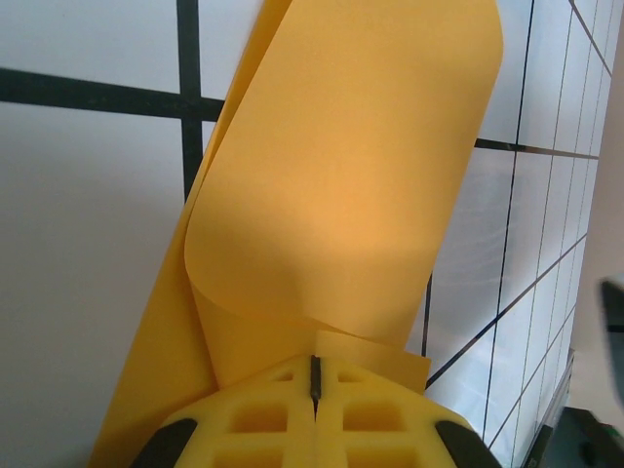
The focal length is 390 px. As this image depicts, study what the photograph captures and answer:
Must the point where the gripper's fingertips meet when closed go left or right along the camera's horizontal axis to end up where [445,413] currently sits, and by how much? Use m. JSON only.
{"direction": "right", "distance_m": 0.022}

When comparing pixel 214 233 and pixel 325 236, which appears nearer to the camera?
pixel 214 233

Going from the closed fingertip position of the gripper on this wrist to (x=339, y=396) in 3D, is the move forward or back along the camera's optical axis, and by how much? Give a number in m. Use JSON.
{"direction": "back", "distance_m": 0.022}

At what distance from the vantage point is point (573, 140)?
0.34m

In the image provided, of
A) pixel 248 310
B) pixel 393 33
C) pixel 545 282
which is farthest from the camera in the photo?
pixel 545 282

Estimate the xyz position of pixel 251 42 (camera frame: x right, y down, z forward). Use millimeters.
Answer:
(-11, -37, 73)

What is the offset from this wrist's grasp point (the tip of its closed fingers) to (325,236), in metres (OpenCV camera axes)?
(0.002, -0.034, 0.002)

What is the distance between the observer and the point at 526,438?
0.37m

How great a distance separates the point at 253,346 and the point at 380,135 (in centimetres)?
6.5

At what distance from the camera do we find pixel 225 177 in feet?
0.24

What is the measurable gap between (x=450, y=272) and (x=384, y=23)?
0.10 meters

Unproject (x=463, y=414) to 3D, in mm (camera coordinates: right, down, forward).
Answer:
(83, 97, 207)

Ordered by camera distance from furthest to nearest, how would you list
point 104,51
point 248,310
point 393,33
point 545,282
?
point 545,282 → point 393,33 → point 248,310 → point 104,51

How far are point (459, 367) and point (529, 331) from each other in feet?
0.53

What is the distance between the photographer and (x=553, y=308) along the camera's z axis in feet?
1.27

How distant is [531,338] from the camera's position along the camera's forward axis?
32.4cm

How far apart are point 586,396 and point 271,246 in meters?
0.73

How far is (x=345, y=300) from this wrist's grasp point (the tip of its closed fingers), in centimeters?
2.2

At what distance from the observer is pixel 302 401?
0.07 metres

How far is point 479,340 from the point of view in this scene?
8.27 inches

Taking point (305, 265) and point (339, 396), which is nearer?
point (339, 396)

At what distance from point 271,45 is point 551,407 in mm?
577

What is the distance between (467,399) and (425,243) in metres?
0.12

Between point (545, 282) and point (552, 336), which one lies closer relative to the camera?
point (545, 282)

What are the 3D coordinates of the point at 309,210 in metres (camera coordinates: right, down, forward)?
(0.000, -0.006, 0.090)

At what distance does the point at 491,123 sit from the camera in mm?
176

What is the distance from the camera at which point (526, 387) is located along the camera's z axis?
1.115 feet
